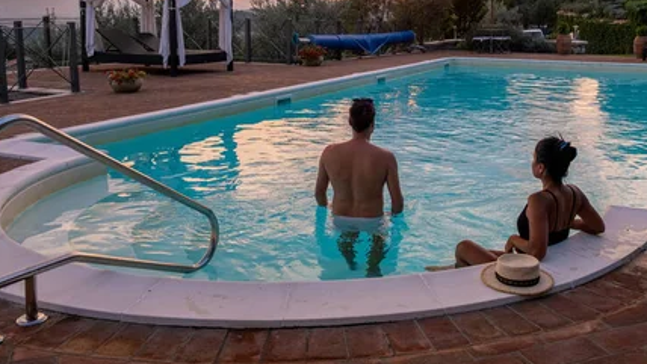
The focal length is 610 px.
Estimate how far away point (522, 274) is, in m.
2.910
